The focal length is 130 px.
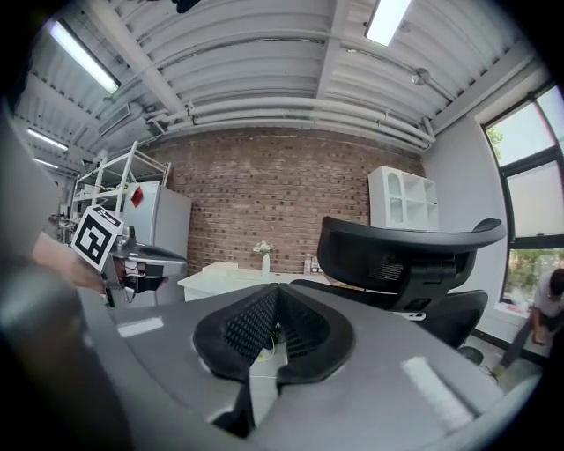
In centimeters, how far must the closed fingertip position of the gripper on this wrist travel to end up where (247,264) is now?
141.3

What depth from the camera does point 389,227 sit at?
1087 millimetres

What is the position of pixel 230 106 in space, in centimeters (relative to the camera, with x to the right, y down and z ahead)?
(-55.4, -129.9, 118.1)

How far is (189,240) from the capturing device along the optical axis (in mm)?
1444

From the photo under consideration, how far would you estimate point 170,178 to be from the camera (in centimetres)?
153.3

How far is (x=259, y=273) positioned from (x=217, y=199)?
38.24 inches

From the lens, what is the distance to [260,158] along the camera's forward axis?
151.4cm

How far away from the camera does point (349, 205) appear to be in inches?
56.52

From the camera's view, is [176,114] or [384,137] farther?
[384,137]

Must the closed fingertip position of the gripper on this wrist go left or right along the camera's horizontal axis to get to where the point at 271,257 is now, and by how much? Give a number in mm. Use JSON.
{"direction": "left", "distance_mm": 74}

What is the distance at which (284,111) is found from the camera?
1280 mm

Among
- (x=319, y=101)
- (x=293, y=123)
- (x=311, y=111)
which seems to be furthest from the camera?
(x=293, y=123)

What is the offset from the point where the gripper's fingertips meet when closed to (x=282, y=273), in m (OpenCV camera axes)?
(0.039, 0.510, 1.250)

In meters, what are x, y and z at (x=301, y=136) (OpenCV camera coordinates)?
(0.288, -1.075, 1.534)

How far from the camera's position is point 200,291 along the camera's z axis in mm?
823

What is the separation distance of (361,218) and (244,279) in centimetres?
142.9

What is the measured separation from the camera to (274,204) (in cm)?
145.8

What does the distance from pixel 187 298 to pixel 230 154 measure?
1616 mm

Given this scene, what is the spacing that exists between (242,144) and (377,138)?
188.7 centimetres

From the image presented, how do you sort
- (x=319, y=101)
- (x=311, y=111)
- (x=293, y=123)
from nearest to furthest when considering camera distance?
(x=319, y=101)
(x=311, y=111)
(x=293, y=123)

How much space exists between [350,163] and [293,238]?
117.2 centimetres

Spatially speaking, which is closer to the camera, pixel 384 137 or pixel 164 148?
pixel 384 137

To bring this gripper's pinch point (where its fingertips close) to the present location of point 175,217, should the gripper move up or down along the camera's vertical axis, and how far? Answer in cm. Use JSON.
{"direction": "up", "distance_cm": 8.8}

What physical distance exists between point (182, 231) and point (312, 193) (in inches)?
59.57

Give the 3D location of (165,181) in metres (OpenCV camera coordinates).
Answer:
(-1.550, -0.539, 1.443)

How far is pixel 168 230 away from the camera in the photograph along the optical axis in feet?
3.50
